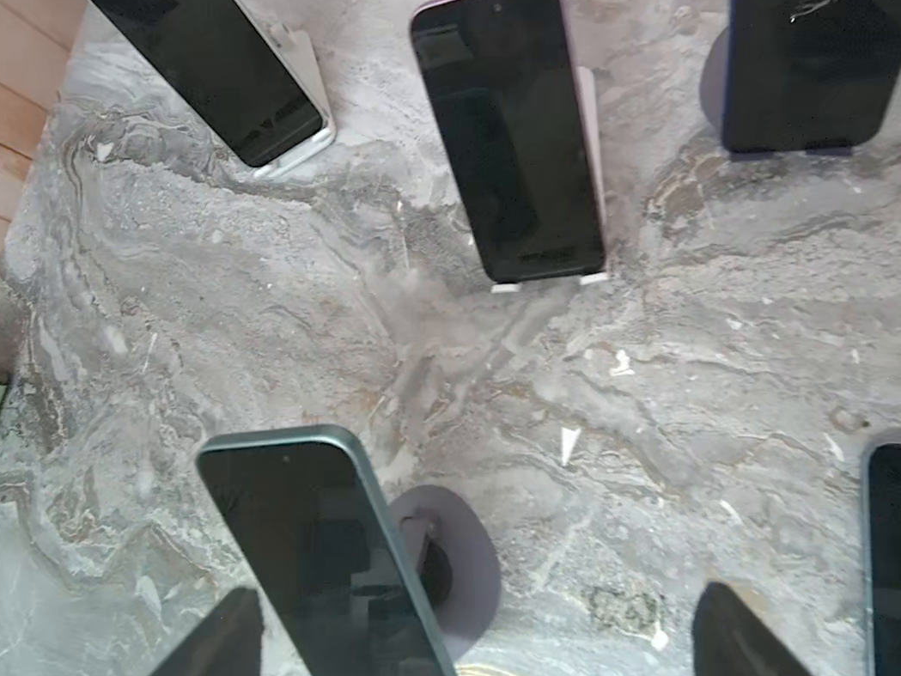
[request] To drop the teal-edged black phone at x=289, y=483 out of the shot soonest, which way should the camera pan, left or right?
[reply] right
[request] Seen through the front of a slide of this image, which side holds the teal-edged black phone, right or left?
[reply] left
